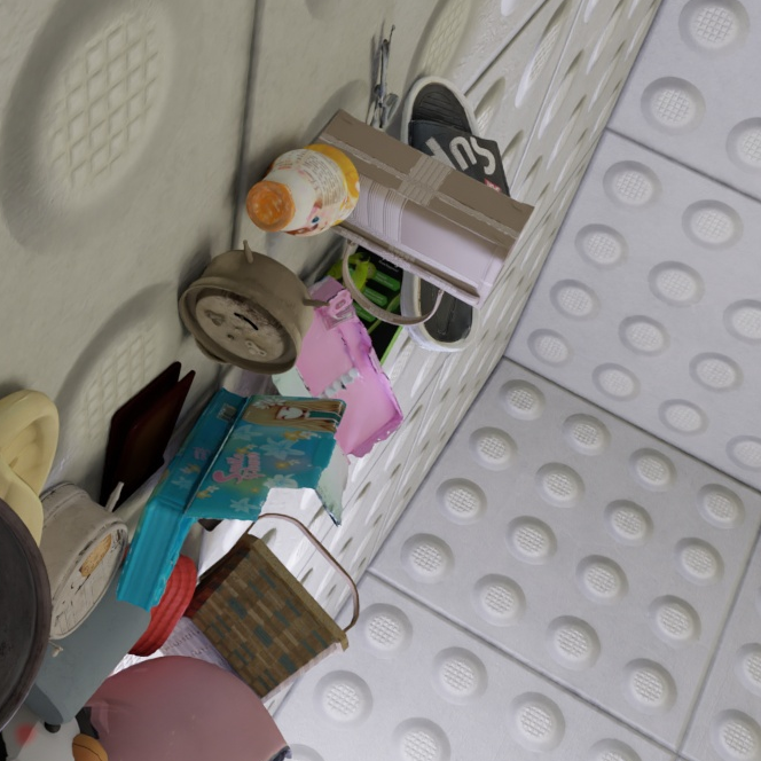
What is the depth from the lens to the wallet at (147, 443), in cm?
80.4
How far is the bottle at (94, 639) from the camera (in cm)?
82.2
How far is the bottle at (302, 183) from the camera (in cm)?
76.2
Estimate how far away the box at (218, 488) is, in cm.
83.5
